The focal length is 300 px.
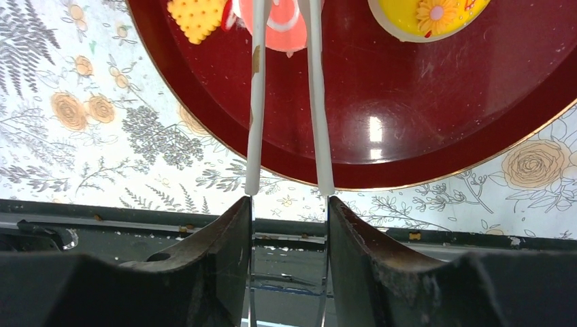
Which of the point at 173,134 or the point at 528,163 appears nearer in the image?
the point at 528,163

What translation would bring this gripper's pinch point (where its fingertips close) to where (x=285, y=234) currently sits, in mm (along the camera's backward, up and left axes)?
(-150, -50, 5)

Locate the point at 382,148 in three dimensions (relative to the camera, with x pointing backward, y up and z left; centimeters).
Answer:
(-22.6, 1.4, -7.0)

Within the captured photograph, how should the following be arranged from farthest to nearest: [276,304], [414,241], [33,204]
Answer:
[33,204], [276,304], [414,241]

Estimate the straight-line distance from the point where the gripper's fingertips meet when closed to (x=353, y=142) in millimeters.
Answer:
101

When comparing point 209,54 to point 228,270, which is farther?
point 209,54

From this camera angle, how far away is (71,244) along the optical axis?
1.280 ft

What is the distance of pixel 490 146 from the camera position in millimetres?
187

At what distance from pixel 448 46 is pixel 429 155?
2.92 inches

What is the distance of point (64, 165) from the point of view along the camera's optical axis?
1.074 ft

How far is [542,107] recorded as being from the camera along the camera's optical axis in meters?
0.173

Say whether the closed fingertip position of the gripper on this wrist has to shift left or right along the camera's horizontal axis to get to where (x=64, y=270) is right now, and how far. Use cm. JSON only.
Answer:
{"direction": "left", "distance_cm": 2.5}

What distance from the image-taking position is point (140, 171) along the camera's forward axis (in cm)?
30.3

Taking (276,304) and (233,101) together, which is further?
(276,304)

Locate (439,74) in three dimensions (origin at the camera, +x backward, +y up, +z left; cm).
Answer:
(-19.4, 6.1, -9.9)

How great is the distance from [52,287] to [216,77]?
220 mm

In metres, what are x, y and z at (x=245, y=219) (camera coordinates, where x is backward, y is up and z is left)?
(-0.112, -0.020, 0.017)

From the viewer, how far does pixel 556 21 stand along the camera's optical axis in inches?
6.56

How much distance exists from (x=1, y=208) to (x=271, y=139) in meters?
0.422

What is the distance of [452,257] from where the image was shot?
262mm

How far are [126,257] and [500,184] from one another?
415 millimetres

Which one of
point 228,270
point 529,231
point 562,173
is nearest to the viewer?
point 228,270

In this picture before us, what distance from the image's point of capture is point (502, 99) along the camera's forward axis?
0.624ft

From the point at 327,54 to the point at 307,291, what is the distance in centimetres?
24.3

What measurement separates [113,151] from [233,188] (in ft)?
0.434

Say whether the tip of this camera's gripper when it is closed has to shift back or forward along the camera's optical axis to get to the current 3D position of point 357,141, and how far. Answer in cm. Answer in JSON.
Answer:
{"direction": "forward", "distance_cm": 7.9}

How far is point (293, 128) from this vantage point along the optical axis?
23.7cm
